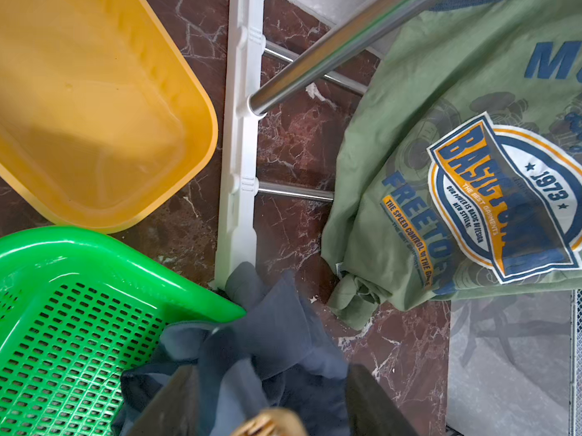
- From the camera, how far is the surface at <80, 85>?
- roughly 9.9 in
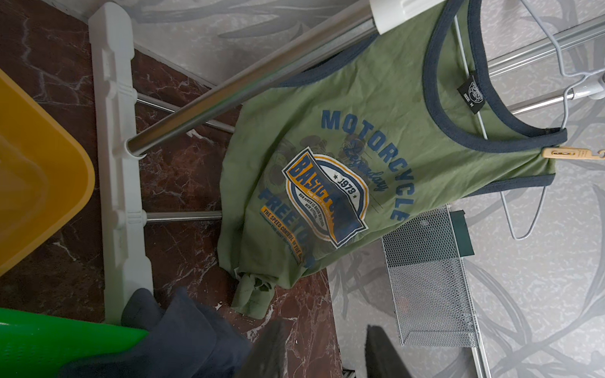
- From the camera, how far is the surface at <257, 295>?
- roughly 19.1 in
